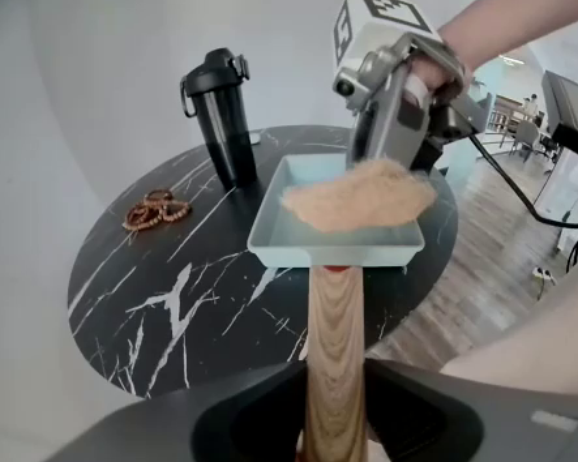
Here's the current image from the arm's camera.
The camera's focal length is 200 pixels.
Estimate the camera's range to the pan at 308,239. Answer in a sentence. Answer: Along the camera's viewing axis, the pan at 308,239 is 0.221 m out.
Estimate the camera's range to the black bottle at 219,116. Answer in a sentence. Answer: Along the camera's viewing axis, the black bottle at 219,116 is 0.283 m out.
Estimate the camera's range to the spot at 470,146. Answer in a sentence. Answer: Along the camera's viewing axis, the spot at 470,146 is 1.344 m out.
